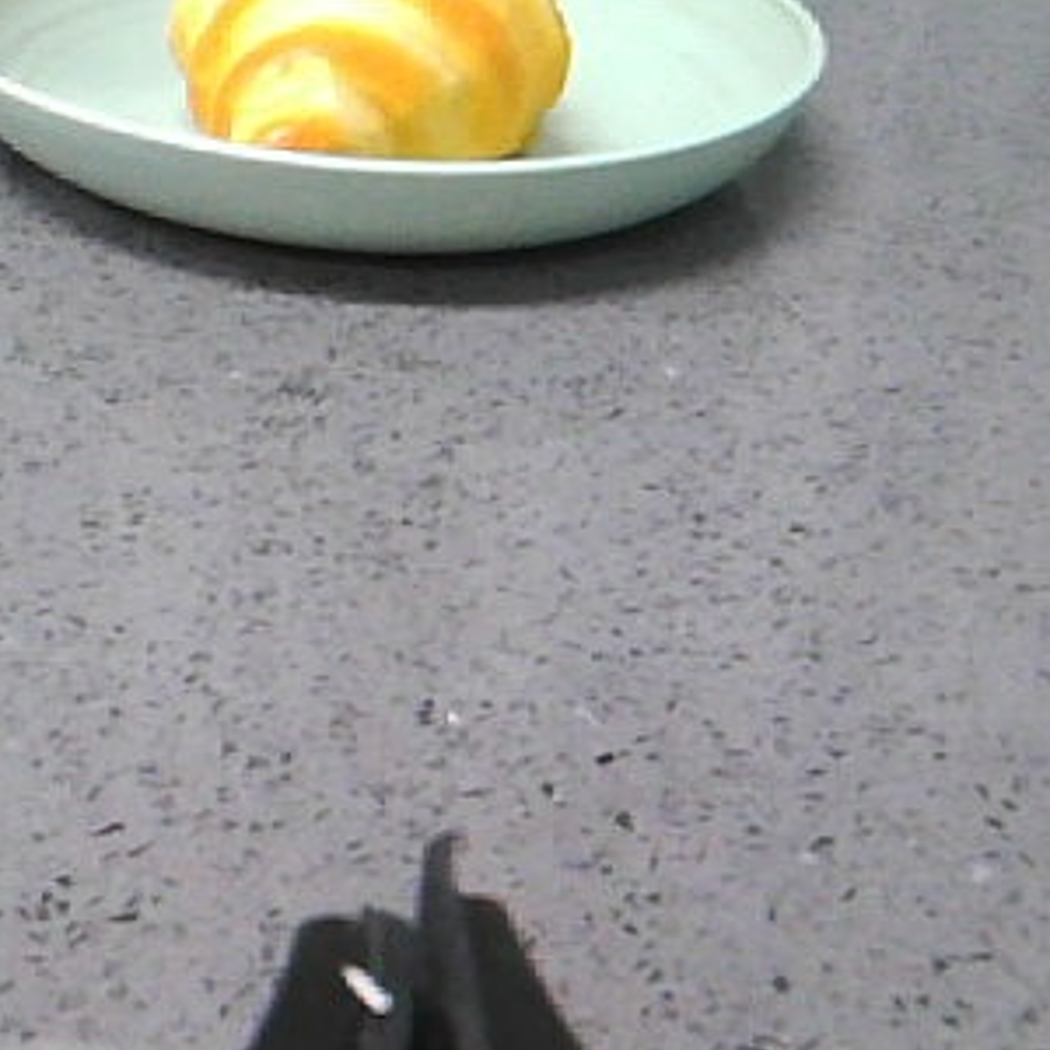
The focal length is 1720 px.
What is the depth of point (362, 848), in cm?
20.1
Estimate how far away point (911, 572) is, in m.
0.26
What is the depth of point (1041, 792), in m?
0.22
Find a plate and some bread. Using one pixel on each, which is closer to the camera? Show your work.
Plate: pixel (701, 61), depth ≈ 40.5 cm
Bread: pixel (372, 19), depth ≈ 32.4 cm
Compare the depths: 32.4 < 40.5
Answer: bread
